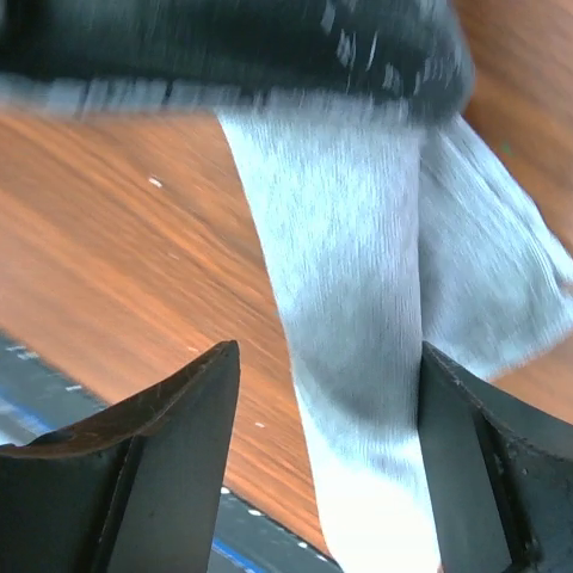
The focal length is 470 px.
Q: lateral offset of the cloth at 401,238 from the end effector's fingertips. Roughly 2.0 cm right.
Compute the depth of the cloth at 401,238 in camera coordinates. That's 11.7 cm.
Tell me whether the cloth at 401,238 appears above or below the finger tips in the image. The cloth at 401,238 appears above the finger tips in the image.
